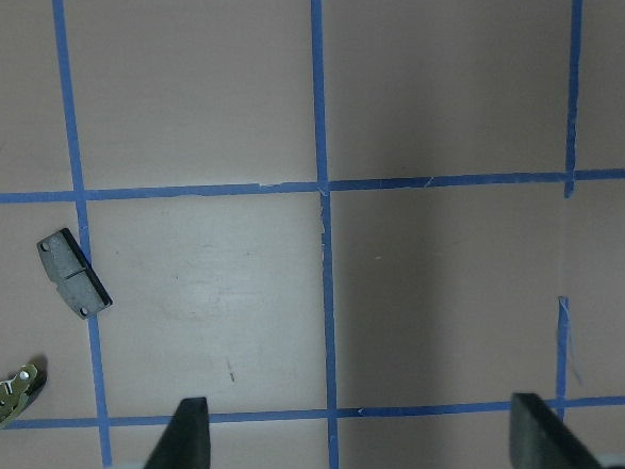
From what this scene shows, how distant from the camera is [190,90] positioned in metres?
0.47

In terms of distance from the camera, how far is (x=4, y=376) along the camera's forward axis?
51.6 cm

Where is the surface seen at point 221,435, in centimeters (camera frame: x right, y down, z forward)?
(-9.6, 21.2, 52.6)

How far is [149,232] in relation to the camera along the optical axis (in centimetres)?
49.1

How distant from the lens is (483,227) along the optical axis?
0.49 meters

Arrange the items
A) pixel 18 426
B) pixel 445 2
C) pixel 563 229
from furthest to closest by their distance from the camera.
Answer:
pixel 18 426 → pixel 563 229 → pixel 445 2

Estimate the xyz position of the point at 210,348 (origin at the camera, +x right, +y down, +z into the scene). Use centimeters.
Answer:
(-10.5, 11.7, 51.1)

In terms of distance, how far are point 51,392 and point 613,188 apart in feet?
1.99

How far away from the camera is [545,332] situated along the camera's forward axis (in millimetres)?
506

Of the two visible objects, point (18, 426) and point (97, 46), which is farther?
point (18, 426)

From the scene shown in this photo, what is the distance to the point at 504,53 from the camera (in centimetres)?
46.3

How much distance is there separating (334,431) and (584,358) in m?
0.27

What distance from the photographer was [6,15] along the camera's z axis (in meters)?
0.46

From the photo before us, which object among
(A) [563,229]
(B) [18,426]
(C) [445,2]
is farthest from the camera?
(B) [18,426]

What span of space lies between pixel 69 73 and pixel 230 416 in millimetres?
377

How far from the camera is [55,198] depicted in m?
0.49

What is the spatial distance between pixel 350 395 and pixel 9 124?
43.3cm

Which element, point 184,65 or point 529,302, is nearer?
point 184,65

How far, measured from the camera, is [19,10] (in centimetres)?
45.8

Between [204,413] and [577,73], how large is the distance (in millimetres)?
475

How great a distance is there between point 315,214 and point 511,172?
196mm

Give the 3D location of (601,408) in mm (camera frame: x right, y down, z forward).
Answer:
(305, 184, 520)

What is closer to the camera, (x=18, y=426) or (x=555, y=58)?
(x=555, y=58)
